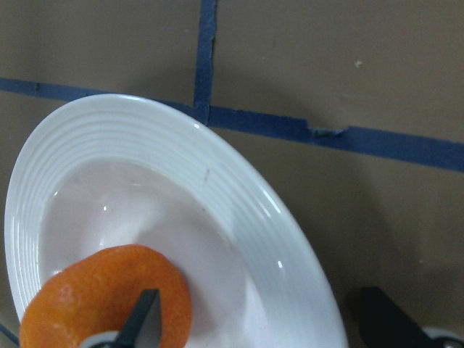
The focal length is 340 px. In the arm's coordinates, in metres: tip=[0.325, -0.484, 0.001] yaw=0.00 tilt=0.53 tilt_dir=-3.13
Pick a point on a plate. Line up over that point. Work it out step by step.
Plate: at (117, 170)
Going straight down, the gripper lands at: (258, 295)
Error right in the image ≈ -0.068 m
Error up in the image ≈ 0.060 m
Image right, in the arm's axes = (cos(yaw), sin(yaw)) = (cos(0.00), sin(0.00)) = (1.000, 0.000)
Image up, in the arm's axes = (-sin(yaw), cos(yaw)) = (0.000, 1.000)
Move = error right × image right + error up × image up = -0.068 × (1.000, 0.000) + 0.060 × (0.000, 1.000) = (-0.068, 0.060) m
Target = tip + move = (0.325, -0.484) + (-0.068, 0.060) = (0.257, -0.424) m
Length of the move = √((-0.068)² + 0.060²) = 0.091 m
Already lined up (within 0.02 m)? 0.091 ≥ 0.02, so no
